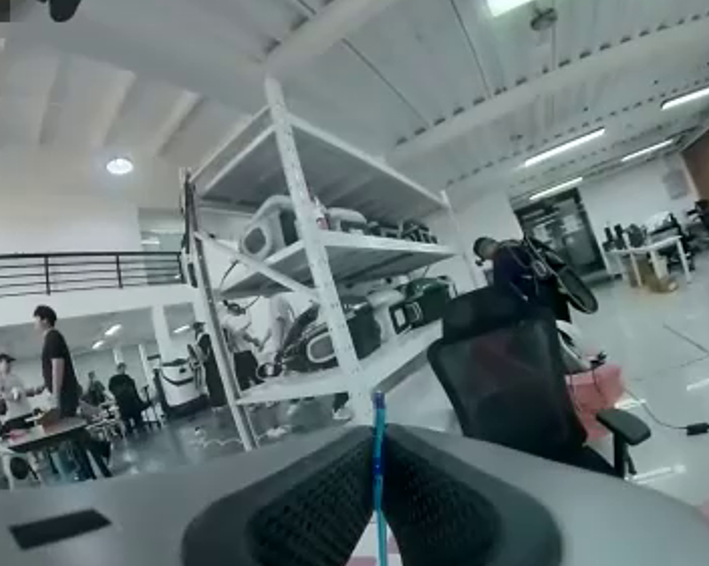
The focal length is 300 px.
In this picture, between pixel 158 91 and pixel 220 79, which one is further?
pixel 158 91

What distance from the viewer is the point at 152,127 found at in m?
4.426

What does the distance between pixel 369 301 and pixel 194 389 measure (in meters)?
5.242

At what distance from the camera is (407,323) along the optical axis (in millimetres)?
1588

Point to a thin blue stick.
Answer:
(379, 514)

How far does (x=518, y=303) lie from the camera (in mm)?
1056

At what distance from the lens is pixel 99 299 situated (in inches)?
190.95

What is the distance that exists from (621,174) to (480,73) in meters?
3.557

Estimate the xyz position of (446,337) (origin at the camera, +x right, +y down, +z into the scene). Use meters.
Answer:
(0.360, 0.217, 1.155)

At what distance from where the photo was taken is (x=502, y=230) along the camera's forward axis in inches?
189.64

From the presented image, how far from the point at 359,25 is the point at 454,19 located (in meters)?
0.804

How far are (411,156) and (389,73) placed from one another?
1.240m

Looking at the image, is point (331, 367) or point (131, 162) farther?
point (131, 162)

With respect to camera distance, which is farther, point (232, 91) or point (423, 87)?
point (423, 87)

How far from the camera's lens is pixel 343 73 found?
2007mm

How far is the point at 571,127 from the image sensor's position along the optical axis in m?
3.482

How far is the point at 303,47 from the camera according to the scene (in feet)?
4.967

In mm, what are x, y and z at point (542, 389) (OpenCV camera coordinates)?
(689, 402, 967)
